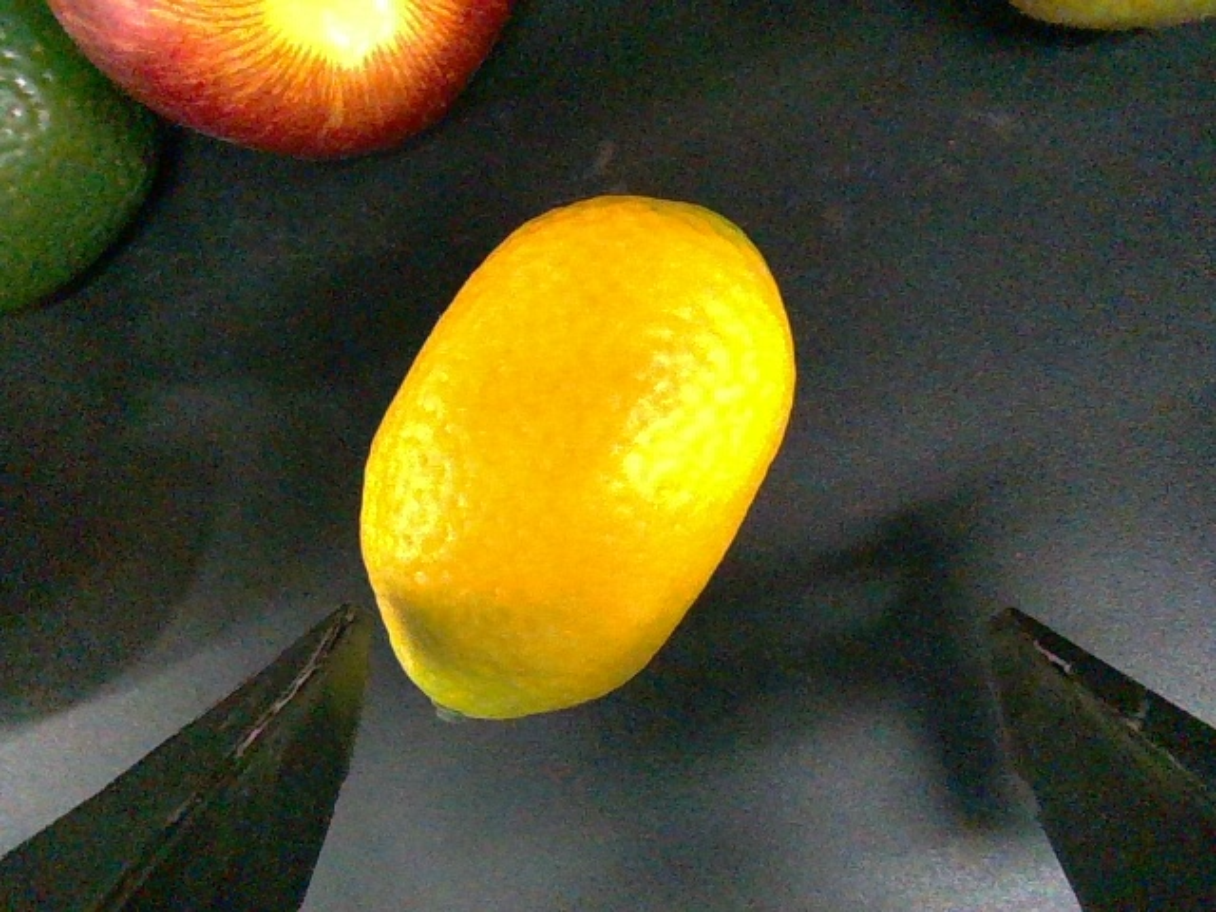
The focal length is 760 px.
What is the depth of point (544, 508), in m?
0.091
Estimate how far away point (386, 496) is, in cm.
10.1
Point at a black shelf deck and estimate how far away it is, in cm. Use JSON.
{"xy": [912, 285], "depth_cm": 13.4}
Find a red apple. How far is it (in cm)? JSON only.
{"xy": [287, 65], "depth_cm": 10.7}
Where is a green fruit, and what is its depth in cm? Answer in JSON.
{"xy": [57, 171], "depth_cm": 12.6}
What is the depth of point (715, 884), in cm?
13.6
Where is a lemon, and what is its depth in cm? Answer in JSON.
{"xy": [580, 458], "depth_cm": 9.1}
